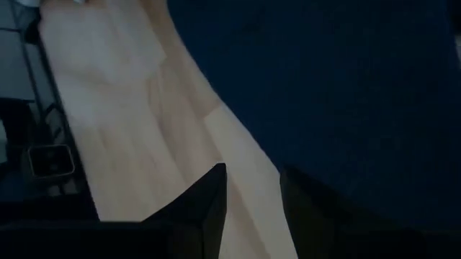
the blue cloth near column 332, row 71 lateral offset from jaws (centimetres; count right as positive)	+6
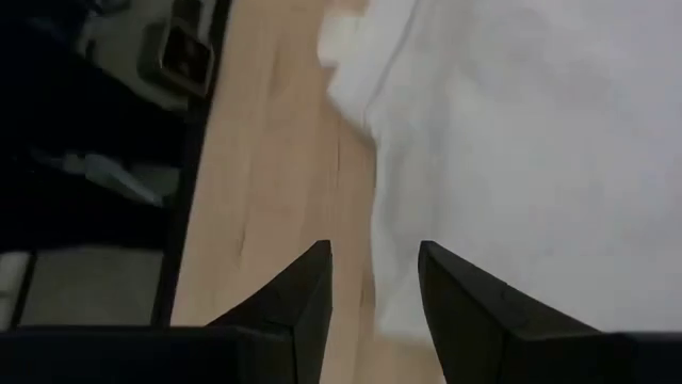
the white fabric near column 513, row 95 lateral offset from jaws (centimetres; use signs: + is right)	+9
